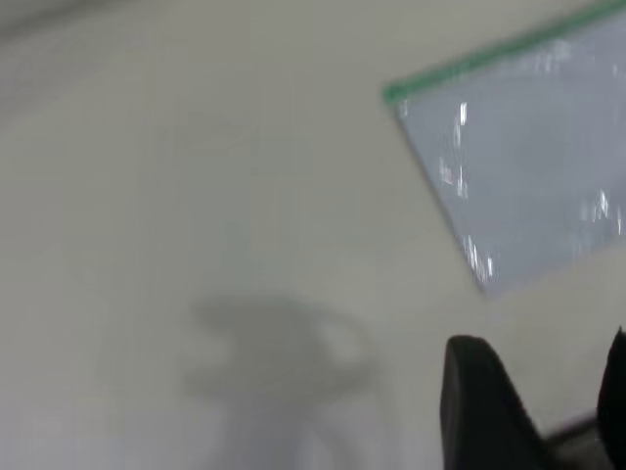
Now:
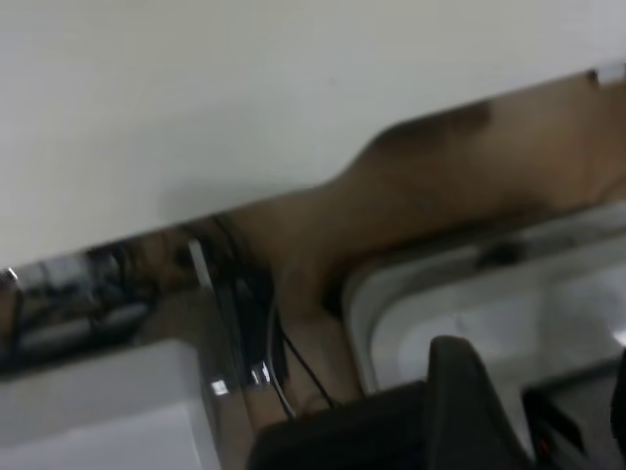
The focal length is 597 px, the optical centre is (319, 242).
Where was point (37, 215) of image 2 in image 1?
out of view
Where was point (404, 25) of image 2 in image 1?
[431, 416]
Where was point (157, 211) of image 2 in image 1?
out of view
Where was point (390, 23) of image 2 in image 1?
[422, 415]
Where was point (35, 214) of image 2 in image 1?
out of view
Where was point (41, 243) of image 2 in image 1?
out of view
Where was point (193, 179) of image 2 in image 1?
out of view
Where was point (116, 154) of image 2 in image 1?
out of view
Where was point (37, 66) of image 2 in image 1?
out of view
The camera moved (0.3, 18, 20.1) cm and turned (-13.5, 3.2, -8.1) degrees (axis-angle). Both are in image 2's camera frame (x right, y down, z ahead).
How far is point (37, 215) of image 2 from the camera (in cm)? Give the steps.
Same point in image 1: out of view, so can't triangulate
Depth by eye ≈ 38.8 cm
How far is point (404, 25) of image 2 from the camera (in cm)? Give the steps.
Same point in image 1: (431, 416)
Lens distortion: small
Without the rotation = (431, 416) rotated by (13.5, -3.2, 8.1) degrees = (378, 281)
Shift in y = 281 - 25 = 256 px
Pixels from centre = 281 - 242 = 39 px
Depth = (focal length * move down - pixels from centre * move ahead) / shift = (597 * 18 - 39 * 20.1) / 256 = (10746 - 783.9) / 256 = 9962.1 / 256 = 38.9 cm
